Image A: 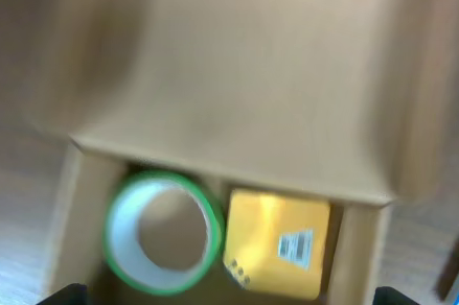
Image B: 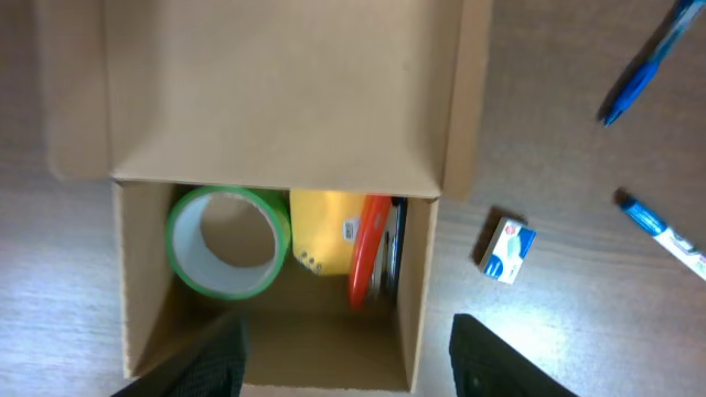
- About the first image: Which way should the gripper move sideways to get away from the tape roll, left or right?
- right
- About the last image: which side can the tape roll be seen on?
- left
